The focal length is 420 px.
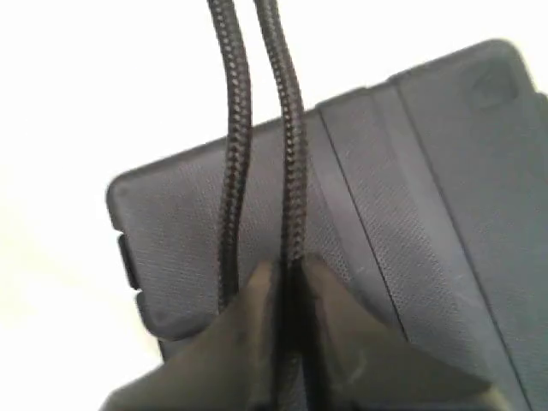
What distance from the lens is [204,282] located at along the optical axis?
18.5cm

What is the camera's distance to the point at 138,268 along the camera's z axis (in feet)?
0.613

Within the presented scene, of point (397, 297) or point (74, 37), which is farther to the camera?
point (74, 37)

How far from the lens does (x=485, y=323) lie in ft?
0.607

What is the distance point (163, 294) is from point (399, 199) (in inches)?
4.42

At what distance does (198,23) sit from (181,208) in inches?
5.08

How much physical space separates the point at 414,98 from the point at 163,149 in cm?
14.2

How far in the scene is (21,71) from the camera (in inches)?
10.04

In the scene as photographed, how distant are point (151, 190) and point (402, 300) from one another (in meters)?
0.122

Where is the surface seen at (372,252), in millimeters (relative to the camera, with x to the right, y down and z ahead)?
(44, 28, 187)

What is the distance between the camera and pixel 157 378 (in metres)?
0.063

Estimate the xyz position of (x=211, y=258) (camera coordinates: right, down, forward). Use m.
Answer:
(-0.027, 0.031, 0.186)

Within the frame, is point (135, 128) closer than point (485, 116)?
No

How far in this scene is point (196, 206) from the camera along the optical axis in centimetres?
18.8

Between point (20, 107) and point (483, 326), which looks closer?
point (483, 326)

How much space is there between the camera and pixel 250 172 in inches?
7.43

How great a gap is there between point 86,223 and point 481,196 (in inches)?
8.22

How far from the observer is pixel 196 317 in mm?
184

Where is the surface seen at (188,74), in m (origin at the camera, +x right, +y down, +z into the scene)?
(-0.050, -0.069, 0.254)

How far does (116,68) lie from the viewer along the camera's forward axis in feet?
0.838

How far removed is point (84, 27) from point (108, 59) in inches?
0.96
